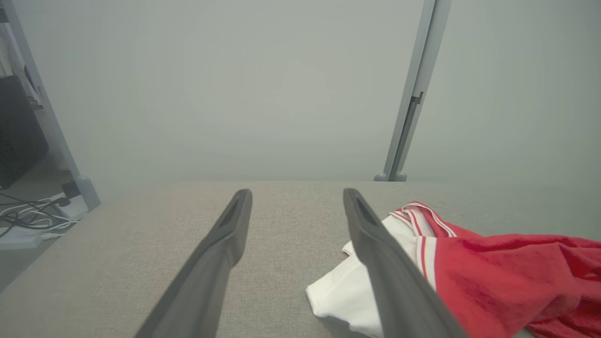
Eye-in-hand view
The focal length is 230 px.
The camera depth at point <63, 239> is 31.0 centimeters.
Relative to the camera, point <456, 199> sits at a depth of 41.1 centimeters.
Depth-wise, point <78, 165> exceeds point <398, 42> by 9.2 centimeters.
From the viewpoint of this photo, point <303, 72> is 60.4 centimeters away.
Point <104, 207> and point <45, 268> differ in depth, and the closer of them is point <45, 268>.
